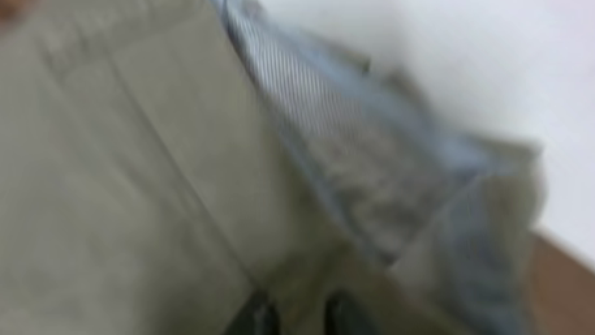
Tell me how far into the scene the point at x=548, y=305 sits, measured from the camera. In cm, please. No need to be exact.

roughly 22 cm

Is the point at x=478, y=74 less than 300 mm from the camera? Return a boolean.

true

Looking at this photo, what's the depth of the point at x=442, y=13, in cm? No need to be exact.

roughly 18 cm

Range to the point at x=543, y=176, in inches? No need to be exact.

roughly 8 in

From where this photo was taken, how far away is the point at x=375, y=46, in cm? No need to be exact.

roughly 21 cm

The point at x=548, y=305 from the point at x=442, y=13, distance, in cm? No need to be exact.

roughly 16 cm

